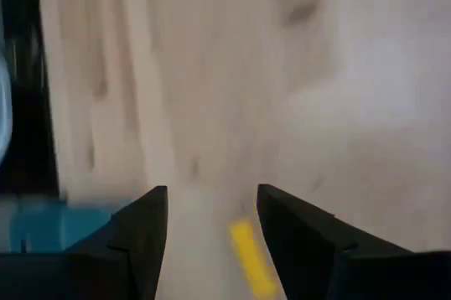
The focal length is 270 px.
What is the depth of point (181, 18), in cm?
32.8
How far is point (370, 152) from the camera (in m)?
0.23
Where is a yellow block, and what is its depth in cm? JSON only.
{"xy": [253, 258], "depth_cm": 26.8}
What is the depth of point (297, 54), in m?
0.26
